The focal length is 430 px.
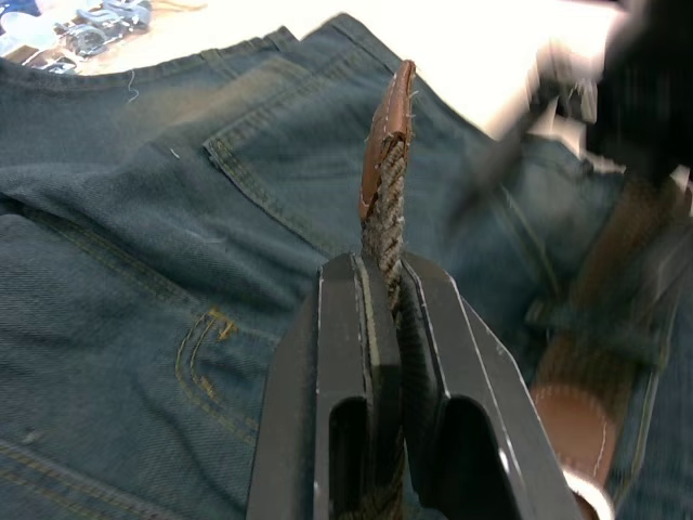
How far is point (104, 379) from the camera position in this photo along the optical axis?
175 mm

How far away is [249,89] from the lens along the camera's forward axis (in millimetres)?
237

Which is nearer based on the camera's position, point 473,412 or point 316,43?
point 473,412

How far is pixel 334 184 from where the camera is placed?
0.23 metres

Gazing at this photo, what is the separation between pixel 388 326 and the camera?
0.219 feet

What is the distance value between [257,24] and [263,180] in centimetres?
18.2

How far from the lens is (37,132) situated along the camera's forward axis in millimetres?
256

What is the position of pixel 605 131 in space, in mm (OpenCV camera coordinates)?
(97, -48, 157)

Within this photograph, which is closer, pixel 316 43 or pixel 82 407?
pixel 82 407

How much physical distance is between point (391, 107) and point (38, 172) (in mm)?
177

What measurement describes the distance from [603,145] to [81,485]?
0.780 feet

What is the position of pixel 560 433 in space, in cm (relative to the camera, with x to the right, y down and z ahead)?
(8.1, 6.6, 15.9)

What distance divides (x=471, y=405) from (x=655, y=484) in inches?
6.61

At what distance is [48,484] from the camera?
158 mm

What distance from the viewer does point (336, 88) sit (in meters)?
0.25

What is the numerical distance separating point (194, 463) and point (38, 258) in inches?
4.19

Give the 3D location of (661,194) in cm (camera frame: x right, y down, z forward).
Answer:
(12.8, -2.6, 17.1)

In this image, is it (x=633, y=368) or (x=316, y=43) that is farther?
(x=316, y=43)

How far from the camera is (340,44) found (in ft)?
0.89

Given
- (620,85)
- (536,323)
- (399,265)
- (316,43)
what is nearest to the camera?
(399,265)

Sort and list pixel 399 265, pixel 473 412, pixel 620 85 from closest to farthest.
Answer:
1. pixel 473 412
2. pixel 399 265
3. pixel 620 85

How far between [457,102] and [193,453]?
27.9 centimetres

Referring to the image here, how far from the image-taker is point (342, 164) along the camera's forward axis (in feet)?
0.79
